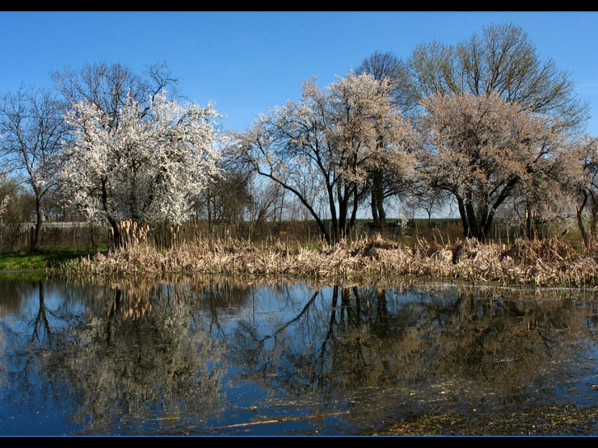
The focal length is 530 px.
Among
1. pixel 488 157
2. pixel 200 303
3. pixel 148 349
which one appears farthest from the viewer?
pixel 488 157

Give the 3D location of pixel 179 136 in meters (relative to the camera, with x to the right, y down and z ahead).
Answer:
(-5.40, -3.99, 24.01)

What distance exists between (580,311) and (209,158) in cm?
1900

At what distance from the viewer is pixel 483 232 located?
24.9m

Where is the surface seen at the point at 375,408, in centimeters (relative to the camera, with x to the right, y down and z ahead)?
(72, 173, 497)

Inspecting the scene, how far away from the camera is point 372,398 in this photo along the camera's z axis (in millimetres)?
5245

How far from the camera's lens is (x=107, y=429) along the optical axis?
183 inches

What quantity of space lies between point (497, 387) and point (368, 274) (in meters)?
10.4

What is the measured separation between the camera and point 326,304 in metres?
11.1

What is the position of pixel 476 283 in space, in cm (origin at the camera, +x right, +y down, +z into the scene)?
(452, 152, 1345)

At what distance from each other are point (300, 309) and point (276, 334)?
7.35ft

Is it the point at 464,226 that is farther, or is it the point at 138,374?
the point at 464,226

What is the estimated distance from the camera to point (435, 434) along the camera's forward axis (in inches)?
170

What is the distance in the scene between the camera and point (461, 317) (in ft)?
30.3

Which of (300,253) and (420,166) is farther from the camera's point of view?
(420,166)

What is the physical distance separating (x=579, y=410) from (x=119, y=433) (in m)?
4.09

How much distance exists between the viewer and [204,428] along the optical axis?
4.59 meters

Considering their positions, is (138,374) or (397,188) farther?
(397,188)

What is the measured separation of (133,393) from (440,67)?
3250cm

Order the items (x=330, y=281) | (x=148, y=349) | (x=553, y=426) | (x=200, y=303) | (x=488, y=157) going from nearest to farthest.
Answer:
1. (x=553, y=426)
2. (x=148, y=349)
3. (x=200, y=303)
4. (x=330, y=281)
5. (x=488, y=157)

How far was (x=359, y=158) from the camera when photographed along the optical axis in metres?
28.8

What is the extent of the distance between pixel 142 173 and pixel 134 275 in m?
7.90

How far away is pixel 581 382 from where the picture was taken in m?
5.58
